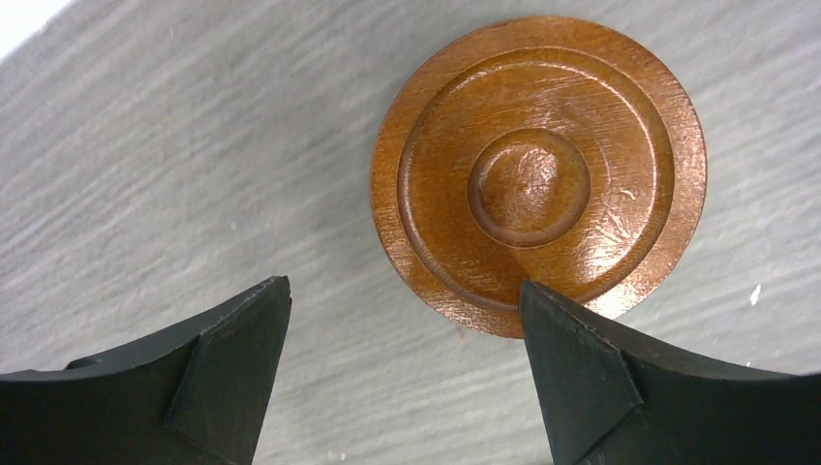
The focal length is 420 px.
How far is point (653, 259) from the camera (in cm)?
13.9
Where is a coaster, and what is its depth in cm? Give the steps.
Position in the image: (539, 165)
Opposite edges: (372, 208), (702, 140)
Apparent span = sqrt((702 - 372)^2 + (208 - 140)^2) = 337 px
Physical span: about 10.9 cm
Distance = focal length * physical span / apparent span = 420 * 10.9 / 337 = 13.6 cm
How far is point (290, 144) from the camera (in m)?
0.161
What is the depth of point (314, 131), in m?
0.158
